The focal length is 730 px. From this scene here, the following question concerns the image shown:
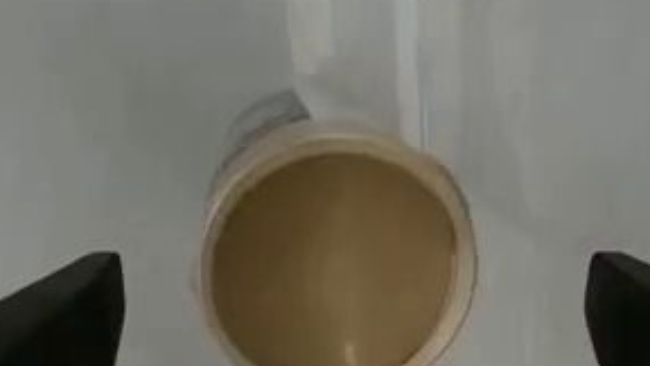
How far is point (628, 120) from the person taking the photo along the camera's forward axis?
0.273 meters

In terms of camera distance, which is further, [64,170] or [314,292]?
[64,170]

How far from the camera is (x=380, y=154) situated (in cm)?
14.6

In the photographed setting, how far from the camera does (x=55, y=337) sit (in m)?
0.081

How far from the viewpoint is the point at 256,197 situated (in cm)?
14.6

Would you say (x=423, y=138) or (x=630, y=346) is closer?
(x=630, y=346)

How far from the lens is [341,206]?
0.150 m

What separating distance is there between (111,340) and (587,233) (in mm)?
222

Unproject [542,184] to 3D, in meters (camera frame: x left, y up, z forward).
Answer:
(-0.080, 0.000, 0.274)

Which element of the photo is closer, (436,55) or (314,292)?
(314,292)

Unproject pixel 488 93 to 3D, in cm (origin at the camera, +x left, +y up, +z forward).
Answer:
(-5.8, 3.2, 26.4)

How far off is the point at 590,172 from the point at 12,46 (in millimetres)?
211

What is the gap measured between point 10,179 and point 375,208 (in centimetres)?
15.7

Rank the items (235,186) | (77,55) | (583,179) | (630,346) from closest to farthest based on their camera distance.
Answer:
(630,346) → (235,186) → (77,55) → (583,179)

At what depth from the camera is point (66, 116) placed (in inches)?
9.78

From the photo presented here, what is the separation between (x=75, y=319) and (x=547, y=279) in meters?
0.229

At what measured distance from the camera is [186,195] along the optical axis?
260mm

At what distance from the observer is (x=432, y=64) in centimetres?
26.0

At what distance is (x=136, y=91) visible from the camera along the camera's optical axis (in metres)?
0.249

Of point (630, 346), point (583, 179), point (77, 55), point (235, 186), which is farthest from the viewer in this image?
point (583, 179)

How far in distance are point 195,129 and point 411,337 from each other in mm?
128

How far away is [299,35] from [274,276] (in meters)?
0.123

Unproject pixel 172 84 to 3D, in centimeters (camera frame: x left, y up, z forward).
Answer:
(5.3, 3.4, 25.1)
